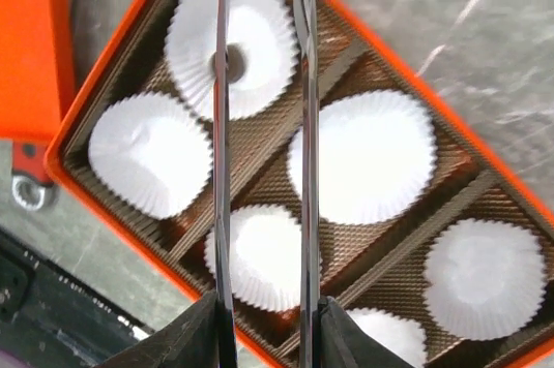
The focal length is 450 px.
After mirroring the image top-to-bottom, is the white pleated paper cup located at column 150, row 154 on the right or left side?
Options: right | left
left
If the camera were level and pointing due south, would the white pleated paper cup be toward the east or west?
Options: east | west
east
